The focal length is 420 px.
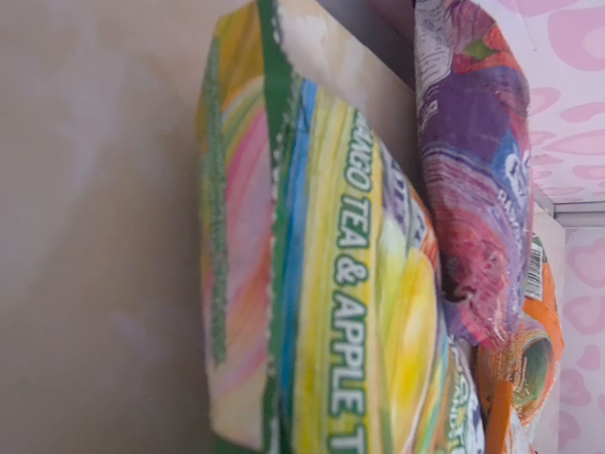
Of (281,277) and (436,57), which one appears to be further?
(436,57)

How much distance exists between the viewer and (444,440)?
0.111 metres

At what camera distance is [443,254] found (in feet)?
0.397

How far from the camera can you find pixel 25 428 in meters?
0.072

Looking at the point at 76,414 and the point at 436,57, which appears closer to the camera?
the point at 76,414

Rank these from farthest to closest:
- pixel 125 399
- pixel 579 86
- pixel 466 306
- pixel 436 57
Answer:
pixel 579 86
pixel 436 57
pixel 466 306
pixel 125 399

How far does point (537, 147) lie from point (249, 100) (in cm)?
37.8

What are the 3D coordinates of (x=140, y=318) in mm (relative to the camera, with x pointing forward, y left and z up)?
(87, 32, -18)

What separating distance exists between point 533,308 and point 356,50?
7.35 inches

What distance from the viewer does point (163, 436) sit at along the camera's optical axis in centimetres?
9.0

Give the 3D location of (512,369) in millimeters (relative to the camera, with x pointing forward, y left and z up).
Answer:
(224, -121, -77)

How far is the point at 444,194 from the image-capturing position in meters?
0.123

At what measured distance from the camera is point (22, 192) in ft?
0.238

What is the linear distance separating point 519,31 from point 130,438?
0.230 meters

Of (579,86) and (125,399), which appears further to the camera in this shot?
(579,86)

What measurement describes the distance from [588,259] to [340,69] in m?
0.630

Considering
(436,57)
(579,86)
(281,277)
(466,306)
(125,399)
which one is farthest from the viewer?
(579,86)

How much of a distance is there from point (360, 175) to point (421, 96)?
0.265 ft

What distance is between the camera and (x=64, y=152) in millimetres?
77

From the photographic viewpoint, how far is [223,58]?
0.249 feet

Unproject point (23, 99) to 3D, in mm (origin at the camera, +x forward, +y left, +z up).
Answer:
(73, 44, 19)

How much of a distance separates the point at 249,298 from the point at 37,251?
0.038 metres

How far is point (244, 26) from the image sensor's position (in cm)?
7.6
